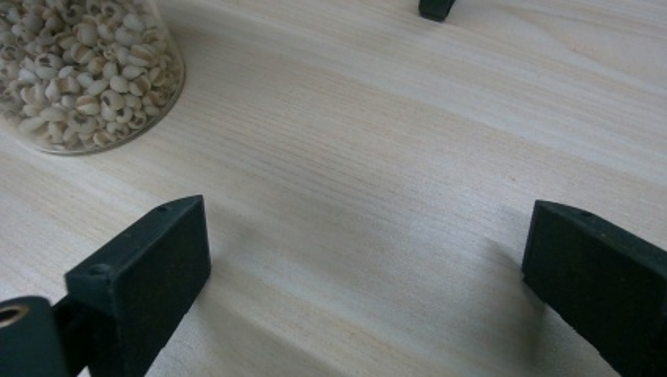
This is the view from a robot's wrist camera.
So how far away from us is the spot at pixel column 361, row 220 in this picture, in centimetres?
about 10.5 cm
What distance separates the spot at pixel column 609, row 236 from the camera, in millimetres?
about 65 mm
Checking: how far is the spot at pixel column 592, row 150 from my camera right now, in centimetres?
about 11.7 cm
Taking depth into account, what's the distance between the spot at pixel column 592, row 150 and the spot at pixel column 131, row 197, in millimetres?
about 155 mm
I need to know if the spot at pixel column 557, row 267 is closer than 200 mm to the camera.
yes
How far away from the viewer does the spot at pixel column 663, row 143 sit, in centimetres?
about 11.8 cm
